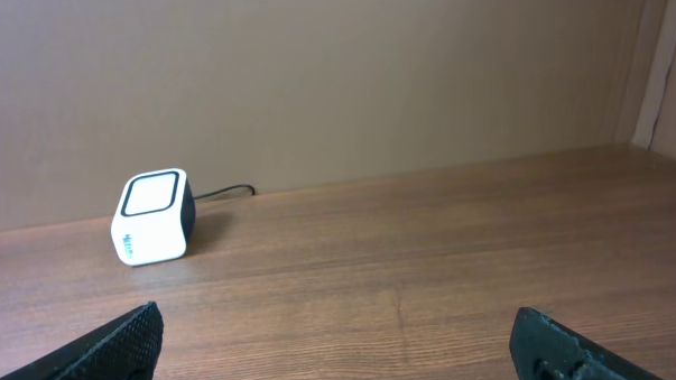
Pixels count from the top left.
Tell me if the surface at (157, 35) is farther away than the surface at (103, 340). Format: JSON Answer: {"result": true}
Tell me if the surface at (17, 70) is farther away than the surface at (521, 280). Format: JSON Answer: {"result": true}
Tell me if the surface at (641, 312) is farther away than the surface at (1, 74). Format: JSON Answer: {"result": false}
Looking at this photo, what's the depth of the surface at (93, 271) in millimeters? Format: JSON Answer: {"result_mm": 477}
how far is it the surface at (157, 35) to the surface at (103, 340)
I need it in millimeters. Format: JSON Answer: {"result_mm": 560}
